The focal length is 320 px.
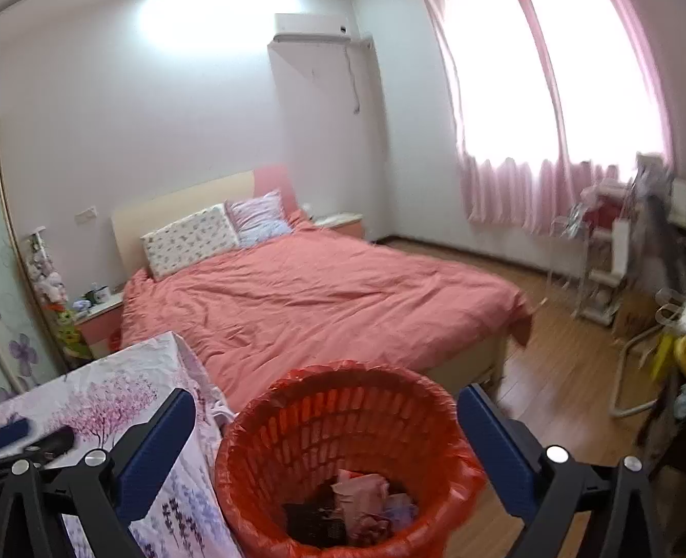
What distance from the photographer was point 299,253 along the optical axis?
73.70 inches

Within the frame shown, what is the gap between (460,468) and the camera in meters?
0.232

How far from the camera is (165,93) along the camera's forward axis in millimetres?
1869

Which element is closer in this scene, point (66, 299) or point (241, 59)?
point (66, 299)

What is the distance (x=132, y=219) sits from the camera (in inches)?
75.29

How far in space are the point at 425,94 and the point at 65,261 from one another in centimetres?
328.0

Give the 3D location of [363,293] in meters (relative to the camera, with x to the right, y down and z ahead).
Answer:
(0.079, 0.056, 1.218)

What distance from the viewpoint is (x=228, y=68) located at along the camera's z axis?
6.866 ft

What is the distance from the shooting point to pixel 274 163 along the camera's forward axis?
2540 millimetres

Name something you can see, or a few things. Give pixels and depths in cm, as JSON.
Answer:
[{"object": "orange plastic-lined basket", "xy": [431, 391], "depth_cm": 34.2}]

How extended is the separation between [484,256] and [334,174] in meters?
1.556

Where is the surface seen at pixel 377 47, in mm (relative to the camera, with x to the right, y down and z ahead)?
(375, -2361, 2584)

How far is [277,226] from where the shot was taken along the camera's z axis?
2.347 metres

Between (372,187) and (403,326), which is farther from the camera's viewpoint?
(372,187)

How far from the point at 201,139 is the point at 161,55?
2.880 ft

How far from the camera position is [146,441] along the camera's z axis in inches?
2.71

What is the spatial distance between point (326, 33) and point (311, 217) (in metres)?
1.844

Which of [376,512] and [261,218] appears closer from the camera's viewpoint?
[376,512]
